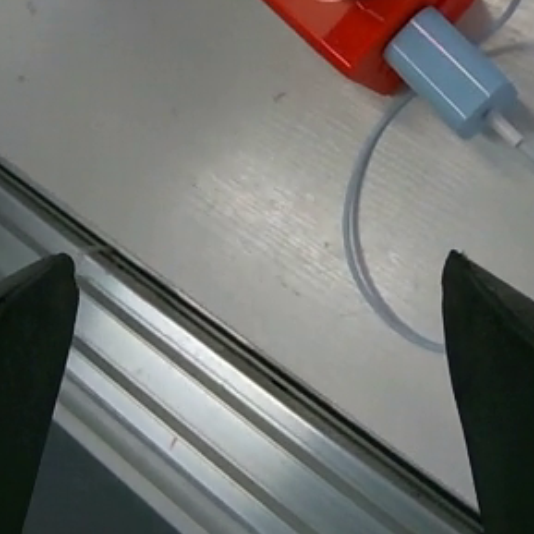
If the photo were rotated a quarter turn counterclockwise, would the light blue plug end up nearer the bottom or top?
top
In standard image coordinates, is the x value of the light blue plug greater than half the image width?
yes
